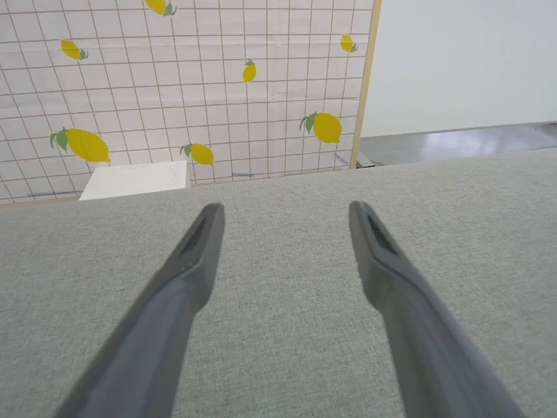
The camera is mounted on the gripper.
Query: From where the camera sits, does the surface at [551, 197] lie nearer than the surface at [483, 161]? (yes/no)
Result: yes
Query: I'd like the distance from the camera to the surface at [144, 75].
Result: 67.8 cm
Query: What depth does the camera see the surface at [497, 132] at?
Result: 123.7 cm
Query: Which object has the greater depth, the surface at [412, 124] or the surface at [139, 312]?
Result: the surface at [412, 124]
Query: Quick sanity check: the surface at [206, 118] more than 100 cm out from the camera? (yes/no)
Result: no
